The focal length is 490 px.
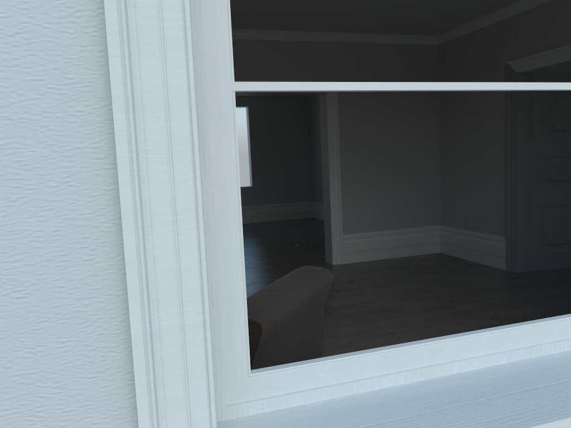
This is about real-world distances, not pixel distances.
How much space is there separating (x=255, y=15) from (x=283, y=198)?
6.01m

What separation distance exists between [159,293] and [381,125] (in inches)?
220

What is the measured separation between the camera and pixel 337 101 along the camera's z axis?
584cm

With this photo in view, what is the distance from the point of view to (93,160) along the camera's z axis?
0.78 metres

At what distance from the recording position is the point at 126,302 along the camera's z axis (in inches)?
32.2

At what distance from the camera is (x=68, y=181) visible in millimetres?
776

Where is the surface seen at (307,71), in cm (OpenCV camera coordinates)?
(26, -162, 574)

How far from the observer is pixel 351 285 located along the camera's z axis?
5.02 metres

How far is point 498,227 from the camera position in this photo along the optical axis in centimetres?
545

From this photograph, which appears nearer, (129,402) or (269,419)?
(129,402)

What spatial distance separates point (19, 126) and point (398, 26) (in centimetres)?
548

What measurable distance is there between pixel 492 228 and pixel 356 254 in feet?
5.18

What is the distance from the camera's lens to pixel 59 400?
0.80 metres

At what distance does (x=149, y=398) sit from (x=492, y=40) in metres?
5.57

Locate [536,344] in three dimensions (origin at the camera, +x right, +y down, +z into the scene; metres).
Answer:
(0.64, 0.34, 1.27)

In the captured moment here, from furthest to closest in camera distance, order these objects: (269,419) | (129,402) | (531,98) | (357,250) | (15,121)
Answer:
(357,250) → (531,98) → (269,419) → (129,402) → (15,121)

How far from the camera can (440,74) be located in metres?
6.24

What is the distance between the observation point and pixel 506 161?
521 cm

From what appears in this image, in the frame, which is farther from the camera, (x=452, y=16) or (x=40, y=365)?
(x=452, y=16)

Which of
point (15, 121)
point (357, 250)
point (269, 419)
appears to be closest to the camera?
point (15, 121)

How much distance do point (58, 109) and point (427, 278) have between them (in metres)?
4.86

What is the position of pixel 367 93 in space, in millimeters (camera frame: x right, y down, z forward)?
(997, -1418, 5996)

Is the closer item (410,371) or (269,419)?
(269,419)
